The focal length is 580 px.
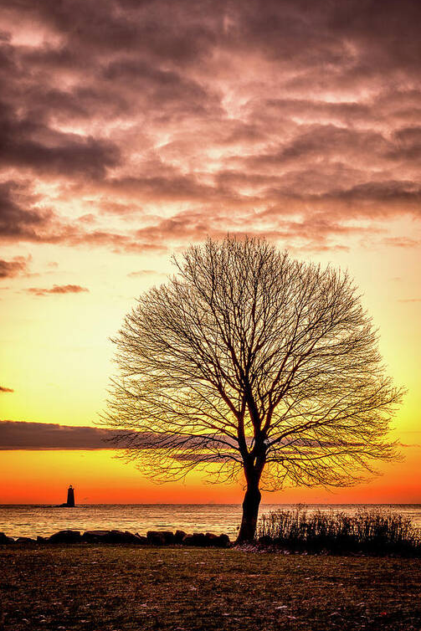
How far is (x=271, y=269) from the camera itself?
90.8 ft

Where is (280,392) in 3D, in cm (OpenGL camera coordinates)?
(319, -348, -2649)

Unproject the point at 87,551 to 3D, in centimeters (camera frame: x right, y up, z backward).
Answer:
(-438, -839, -2078)

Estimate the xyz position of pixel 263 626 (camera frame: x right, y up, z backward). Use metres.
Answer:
(0.82, -4.84, -9.09)

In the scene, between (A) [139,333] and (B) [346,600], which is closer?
(B) [346,600]

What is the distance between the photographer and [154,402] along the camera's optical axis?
26663mm

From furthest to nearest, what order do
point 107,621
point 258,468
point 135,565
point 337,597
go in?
point 258,468
point 135,565
point 337,597
point 107,621

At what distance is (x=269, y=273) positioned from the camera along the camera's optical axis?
27587mm

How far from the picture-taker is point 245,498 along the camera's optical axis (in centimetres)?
2589

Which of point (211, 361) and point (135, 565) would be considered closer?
point (135, 565)

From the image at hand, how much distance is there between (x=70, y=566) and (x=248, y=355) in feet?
41.8

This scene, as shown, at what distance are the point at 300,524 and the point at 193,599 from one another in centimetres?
1233

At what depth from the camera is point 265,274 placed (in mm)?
27524

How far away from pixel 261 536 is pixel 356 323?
10.5 metres

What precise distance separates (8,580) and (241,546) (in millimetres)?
12026

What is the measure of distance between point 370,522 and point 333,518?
2.11 meters

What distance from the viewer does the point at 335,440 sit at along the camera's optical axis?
26.3m

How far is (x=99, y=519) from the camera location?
221 ft

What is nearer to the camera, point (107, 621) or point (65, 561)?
point (107, 621)

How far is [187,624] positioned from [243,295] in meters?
19.1

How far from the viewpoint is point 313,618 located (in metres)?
9.57

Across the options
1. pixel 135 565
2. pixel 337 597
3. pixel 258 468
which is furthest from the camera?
pixel 258 468

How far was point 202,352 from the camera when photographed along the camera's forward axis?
1052 inches
